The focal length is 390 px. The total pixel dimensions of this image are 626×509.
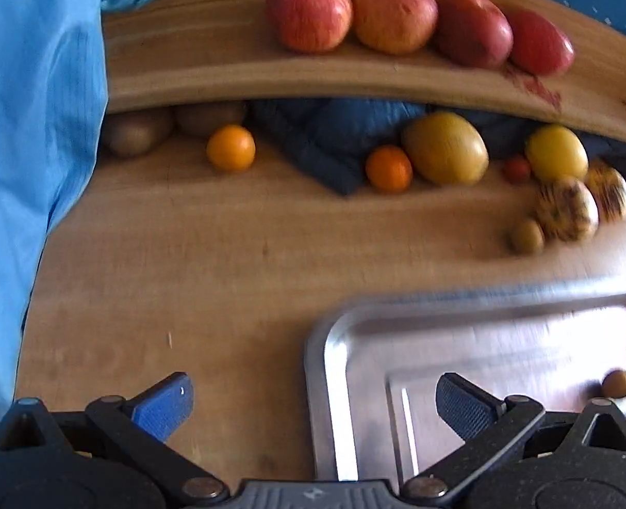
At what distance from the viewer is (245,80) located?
235 mm

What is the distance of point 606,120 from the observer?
27.0 cm

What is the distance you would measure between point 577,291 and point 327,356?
186 millimetres

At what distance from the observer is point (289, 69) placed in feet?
0.800

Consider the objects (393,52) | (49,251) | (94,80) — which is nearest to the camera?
(94,80)

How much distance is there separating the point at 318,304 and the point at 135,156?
0.189m

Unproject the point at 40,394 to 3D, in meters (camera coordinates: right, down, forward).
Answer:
(-0.164, 0.080, 0.175)

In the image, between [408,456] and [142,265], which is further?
[142,265]

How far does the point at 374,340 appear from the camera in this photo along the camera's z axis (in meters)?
0.210

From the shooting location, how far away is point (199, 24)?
27.3 cm

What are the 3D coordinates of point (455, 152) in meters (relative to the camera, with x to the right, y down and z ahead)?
(0.100, -0.073, 0.251)

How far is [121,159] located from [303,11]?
18.1cm

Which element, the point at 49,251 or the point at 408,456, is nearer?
the point at 408,456

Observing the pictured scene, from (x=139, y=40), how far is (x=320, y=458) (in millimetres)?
335

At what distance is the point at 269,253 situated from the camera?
0.785ft

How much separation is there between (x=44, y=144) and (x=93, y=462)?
0.738 ft

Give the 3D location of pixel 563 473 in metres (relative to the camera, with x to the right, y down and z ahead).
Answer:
(0.049, 0.041, 0.053)

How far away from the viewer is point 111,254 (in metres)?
0.231

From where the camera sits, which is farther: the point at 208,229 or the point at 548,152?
the point at 548,152

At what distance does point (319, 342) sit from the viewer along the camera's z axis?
195 millimetres

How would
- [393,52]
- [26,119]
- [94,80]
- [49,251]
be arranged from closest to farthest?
1. [26,119]
2. [94,80]
3. [49,251]
4. [393,52]

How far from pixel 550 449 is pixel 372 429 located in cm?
12.5

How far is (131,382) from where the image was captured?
187 millimetres
